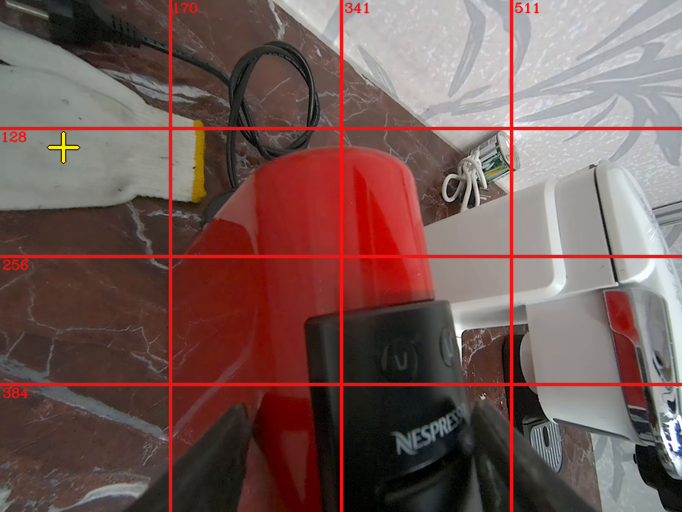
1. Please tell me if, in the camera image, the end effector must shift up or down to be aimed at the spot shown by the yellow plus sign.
up
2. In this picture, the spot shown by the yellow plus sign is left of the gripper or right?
left
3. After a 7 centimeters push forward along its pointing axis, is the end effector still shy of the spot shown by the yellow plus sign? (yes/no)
Yes.
